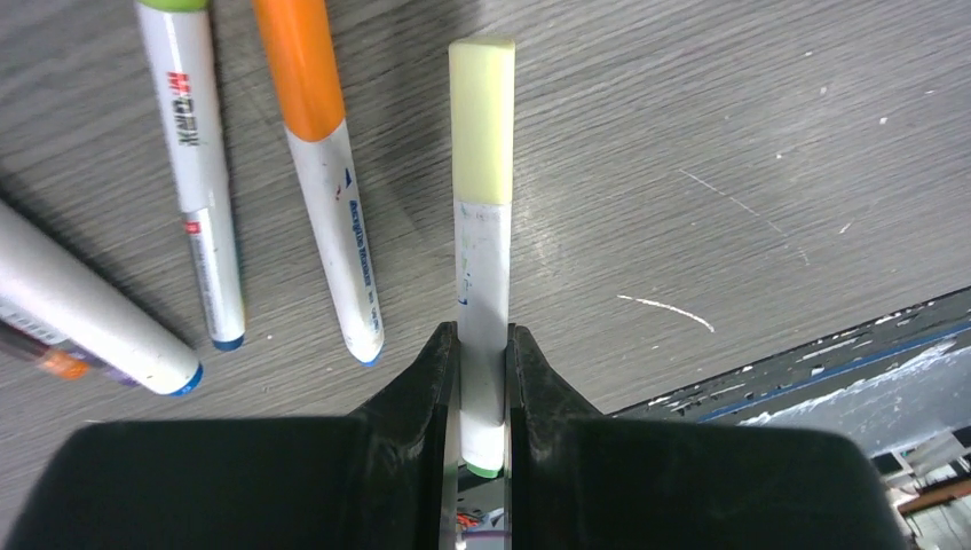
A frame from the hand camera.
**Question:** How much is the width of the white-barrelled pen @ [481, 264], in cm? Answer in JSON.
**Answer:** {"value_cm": 1.2}

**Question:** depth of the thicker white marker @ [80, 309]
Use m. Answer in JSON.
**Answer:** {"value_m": 0.116}

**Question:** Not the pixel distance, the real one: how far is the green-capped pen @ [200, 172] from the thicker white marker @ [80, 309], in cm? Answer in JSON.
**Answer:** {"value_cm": 5.0}

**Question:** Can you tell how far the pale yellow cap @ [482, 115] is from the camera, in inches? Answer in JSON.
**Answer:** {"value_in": 3.6}

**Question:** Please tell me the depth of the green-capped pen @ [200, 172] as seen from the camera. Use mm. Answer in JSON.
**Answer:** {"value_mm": 101}

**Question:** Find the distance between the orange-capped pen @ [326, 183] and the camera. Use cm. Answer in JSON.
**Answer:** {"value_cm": 11.0}

